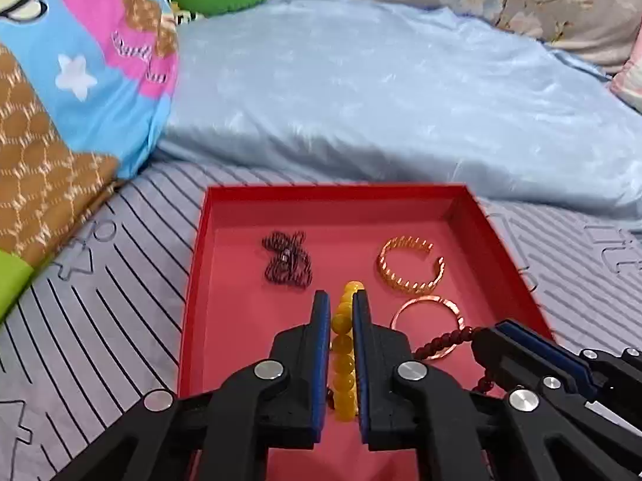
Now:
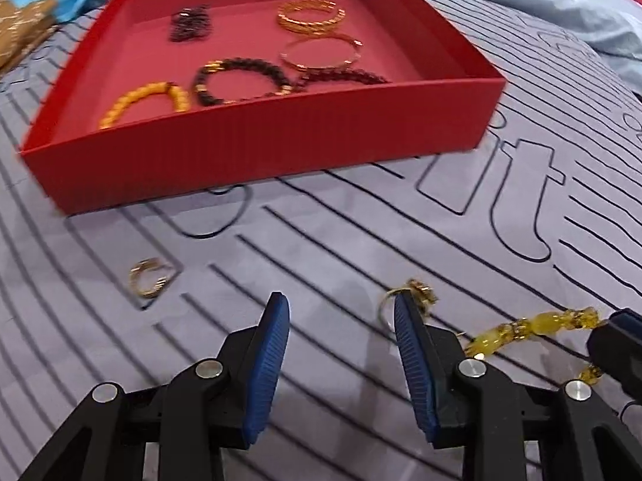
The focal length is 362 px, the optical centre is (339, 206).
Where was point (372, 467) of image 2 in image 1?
out of view
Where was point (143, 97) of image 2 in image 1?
hidden
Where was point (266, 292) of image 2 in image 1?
out of view
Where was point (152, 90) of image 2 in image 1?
hidden
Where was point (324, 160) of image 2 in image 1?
hidden
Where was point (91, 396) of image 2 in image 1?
on the gripper
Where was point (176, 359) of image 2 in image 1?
out of view
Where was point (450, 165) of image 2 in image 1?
hidden
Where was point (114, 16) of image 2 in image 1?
[203, 242]
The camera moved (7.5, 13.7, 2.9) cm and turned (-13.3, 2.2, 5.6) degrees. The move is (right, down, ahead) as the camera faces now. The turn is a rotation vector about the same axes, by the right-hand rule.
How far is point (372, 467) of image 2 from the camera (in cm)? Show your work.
In image 1: out of view, so can't triangulate
Depth ≈ 10.6 cm
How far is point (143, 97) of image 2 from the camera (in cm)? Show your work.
In image 1: hidden, so can't triangulate
Depth ≈ 20.9 cm
